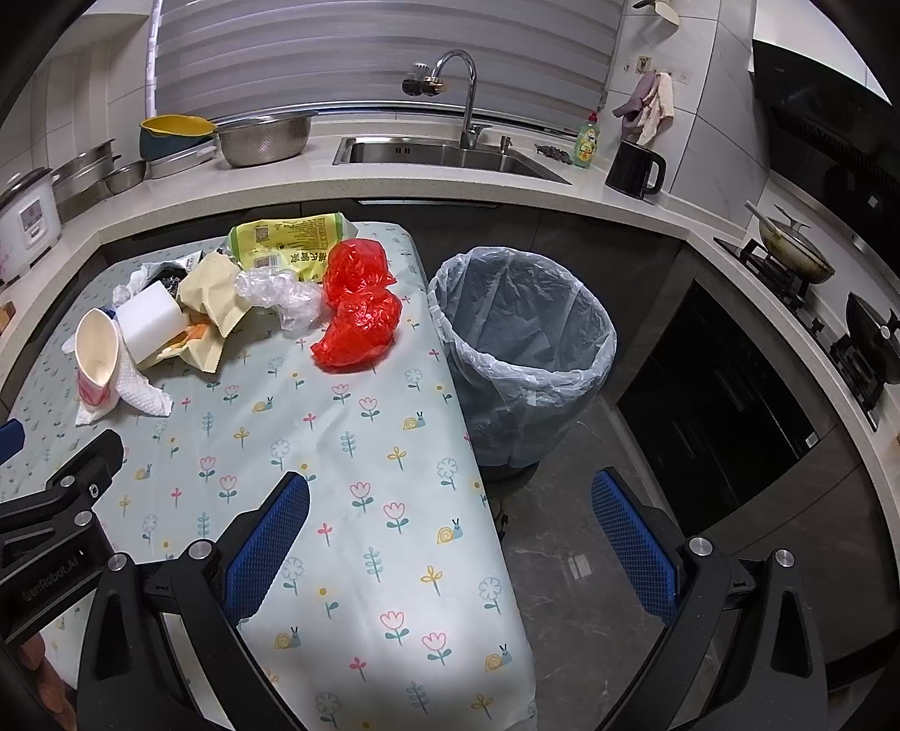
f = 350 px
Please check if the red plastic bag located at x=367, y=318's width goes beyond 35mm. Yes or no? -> yes
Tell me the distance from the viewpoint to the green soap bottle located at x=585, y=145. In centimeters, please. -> 94.7cm
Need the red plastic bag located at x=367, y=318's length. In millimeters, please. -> 85mm
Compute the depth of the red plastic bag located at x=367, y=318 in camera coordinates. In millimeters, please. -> 300mm
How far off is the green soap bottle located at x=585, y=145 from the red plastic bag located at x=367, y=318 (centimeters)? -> 112.8cm
